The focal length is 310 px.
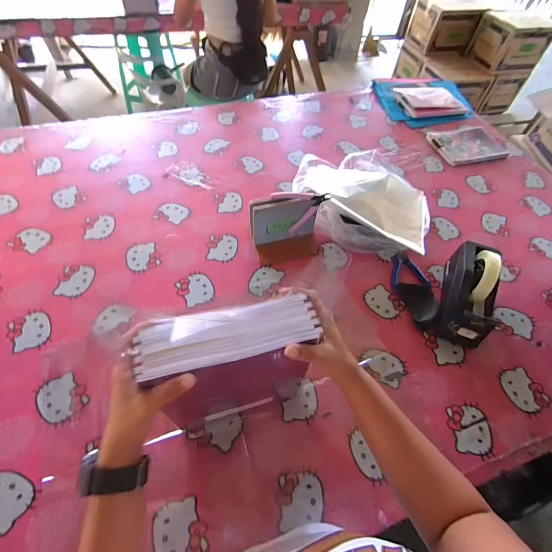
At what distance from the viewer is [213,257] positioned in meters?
0.72

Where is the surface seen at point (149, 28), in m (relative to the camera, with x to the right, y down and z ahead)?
(-0.624, -1.222, 1.543)

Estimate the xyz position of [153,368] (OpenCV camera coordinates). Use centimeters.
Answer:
(-13.0, 9.9, 33.2)

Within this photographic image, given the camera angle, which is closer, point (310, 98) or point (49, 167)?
point (49, 167)

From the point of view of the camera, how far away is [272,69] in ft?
6.39

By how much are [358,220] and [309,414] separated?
42.0cm

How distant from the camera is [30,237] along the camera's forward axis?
0.73 metres

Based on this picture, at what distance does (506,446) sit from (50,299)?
890mm

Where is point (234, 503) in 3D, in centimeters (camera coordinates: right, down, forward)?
(-6.3, 34.7, 47.6)

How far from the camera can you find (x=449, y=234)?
797mm

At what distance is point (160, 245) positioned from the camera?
2.392ft

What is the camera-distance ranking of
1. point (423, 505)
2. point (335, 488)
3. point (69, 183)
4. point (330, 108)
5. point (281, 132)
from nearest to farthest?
1. point (423, 505)
2. point (335, 488)
3. point (69, 183)
4. point (281, 132)
5. point (330, 108)

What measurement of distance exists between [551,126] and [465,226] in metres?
1.28

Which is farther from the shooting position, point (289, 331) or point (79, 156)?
point (79, 156)

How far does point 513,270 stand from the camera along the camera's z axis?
74.0 centimetres

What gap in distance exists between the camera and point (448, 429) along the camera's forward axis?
54.4 centimetres

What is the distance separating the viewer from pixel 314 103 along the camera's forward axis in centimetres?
112.3

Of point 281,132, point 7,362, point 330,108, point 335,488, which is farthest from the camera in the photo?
point 330,108

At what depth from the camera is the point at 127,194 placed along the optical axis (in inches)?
32.11

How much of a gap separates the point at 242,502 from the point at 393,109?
1220 mm

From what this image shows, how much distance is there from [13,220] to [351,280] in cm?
81.8

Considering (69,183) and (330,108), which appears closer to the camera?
(69,183)

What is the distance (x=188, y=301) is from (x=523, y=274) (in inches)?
30.23
